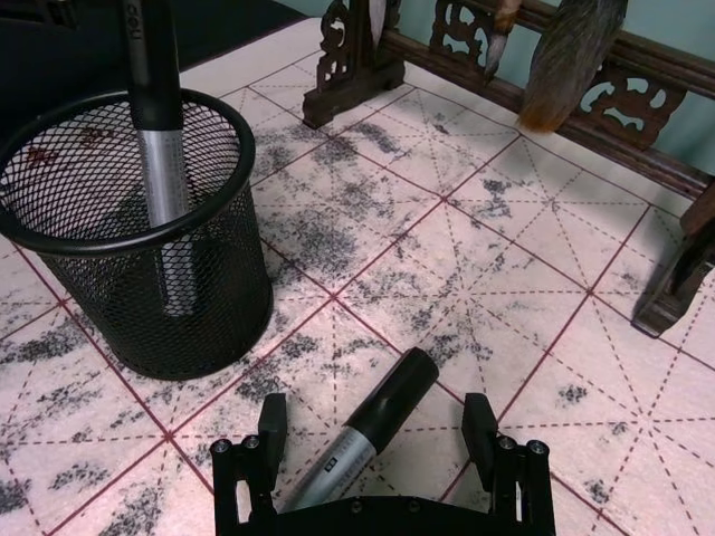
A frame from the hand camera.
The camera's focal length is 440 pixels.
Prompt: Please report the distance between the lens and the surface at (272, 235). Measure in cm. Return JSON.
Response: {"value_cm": 26.1}

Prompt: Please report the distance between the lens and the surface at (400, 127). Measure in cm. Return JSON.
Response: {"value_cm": 33.1}

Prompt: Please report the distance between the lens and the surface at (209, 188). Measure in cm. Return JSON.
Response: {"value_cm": 21.5}

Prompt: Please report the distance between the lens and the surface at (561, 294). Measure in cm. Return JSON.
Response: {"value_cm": 24.1}

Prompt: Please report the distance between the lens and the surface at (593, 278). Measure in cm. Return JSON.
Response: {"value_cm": 24.9}

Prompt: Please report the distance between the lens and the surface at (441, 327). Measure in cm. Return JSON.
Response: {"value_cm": 22.6}

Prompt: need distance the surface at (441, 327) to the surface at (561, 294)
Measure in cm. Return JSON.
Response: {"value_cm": 7.2}

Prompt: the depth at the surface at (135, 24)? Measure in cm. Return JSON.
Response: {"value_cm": 14.9}

